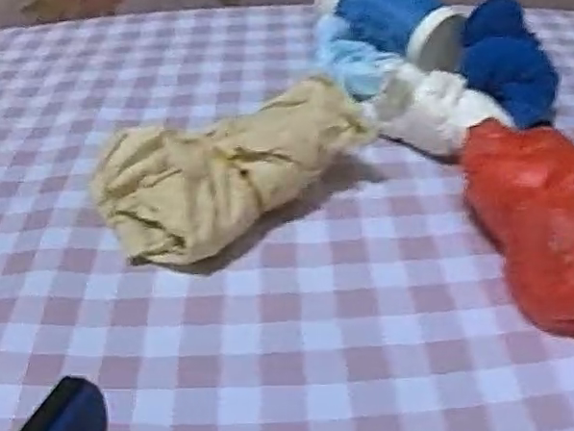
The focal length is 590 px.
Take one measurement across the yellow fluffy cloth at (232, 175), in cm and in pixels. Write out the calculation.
Actual span ≈ 12.4 cm
Opposite edges: (100, 213), (374, 135)
Span in the image = sqrt((374 - 100)^2 + (213 - 135)^2) = 285 px
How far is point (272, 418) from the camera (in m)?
0.178
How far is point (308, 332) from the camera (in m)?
0.207
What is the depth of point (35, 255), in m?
0.232
